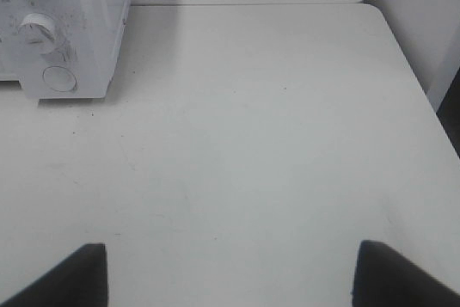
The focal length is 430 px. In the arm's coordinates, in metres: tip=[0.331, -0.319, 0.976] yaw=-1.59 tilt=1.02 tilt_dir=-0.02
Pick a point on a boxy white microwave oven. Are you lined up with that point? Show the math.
Boxy white microwave oven: at (45, 31)
Going straight down, the gripper lands: below the picture
Offset right in the picture ≈ -0.176 m
Offset up in the picture ≈ 0.317 m
Picture right, in the arm's axes = (cos(yaw), sin(yaw)) = (cos(-1.59), sin(-1.59)) = (-0.019, -1.000)
Picture up, in the arm's axes = (-sin(yaw), cos(yaw)) = (1.000, -0.019)
Move = offset right · picture right + offset up · picture up = -0.176 · (-0.019, -1.000) + 0.317 · (1.000, -0.019) = (0.320, 0.170) m
New position = tip + move = (0.331, -0.319) + (0.320, 0.170) = (0.651, -0.149) m
Distance to move = √(0.320² + 0.170²) = 0.362 m
Lined up (within 0.02 m)? 0.362 ≥ 0.02, so no
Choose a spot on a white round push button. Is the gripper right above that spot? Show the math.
White round push button: at (60, 78)
Going straight down, the gripper lands: below the picture
Offset right in the picture ≈ -0.184 m
Offset up in the picture ≈ 0.328 m
Picture right, in the arm's axes = (cos(yaw), sin(yaw)) = (cos(-1.59), sin(-1.59)) = (-0.019, -1.000)
Picture up, in the arm's axes = (-sin(yaw), cos(yaw)) = (1.000, -0.019)
Move = offset right · picture right + offset up · picture up = -0.184 · (-0.019, -1.000) + 0.328 · (1.000, -0.019) = (0.331, 0.178) m
New position = tip + move = (0.331, -0.319) + (0.331, 0.178) = (0.662, -0.141) m
Distance to move = √(0.331² + 0.178²) = 0.376 m
Lined up (within 0.02 m)? 0.376 ≥ 0.02, so no
